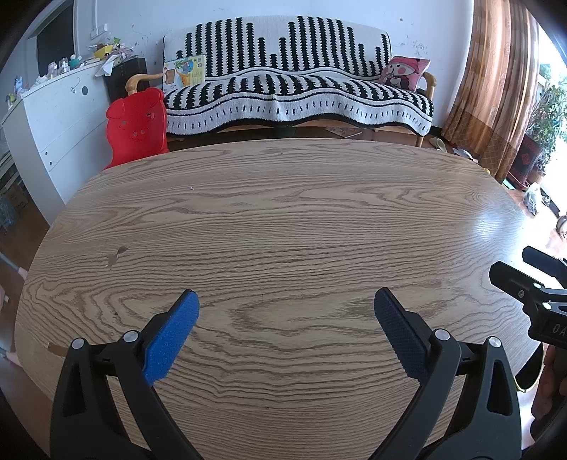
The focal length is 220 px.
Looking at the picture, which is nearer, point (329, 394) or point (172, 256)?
point (329, 394)

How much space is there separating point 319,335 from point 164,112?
3.224ft

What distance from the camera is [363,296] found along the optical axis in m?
0.208

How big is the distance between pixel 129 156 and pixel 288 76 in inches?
34.38

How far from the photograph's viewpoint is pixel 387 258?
0.240 m

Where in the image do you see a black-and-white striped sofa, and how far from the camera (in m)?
[294,96], 0.839 m

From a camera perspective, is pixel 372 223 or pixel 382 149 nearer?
pixel 372 223

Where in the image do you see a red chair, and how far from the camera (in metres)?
(136, 126), 0.743 metres

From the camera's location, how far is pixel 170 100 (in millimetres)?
789

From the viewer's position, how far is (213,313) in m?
0.197

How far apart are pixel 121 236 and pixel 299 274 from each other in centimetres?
26.9

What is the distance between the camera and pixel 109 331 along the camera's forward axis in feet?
0.548

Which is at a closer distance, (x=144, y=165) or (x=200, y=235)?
(x=200, y=235)

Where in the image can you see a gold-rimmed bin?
(528,375)

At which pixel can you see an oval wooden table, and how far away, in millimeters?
(284,226), 275 millimeters

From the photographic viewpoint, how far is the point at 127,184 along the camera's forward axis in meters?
0.355

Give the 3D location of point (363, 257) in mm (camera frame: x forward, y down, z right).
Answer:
(242, 33, 93)

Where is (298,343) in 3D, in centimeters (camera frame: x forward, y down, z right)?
(17.9, 10.4, 1.3)

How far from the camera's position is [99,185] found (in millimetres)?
364

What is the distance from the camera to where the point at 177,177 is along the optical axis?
35.9cm

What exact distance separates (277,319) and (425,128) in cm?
130.5
